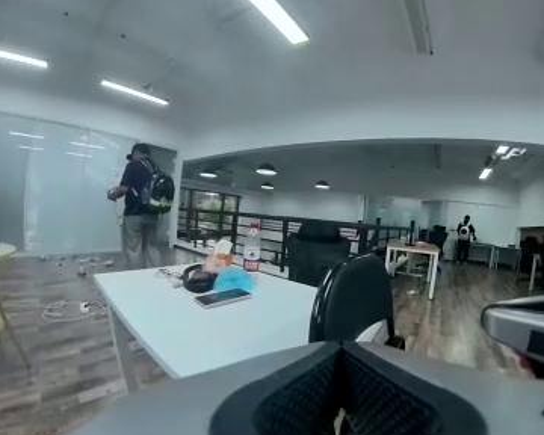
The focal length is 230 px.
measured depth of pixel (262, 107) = 4.10 m
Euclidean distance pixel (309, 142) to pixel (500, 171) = 5.28 m
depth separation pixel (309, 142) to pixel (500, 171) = 0.57 m
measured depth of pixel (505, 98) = 1.62 m
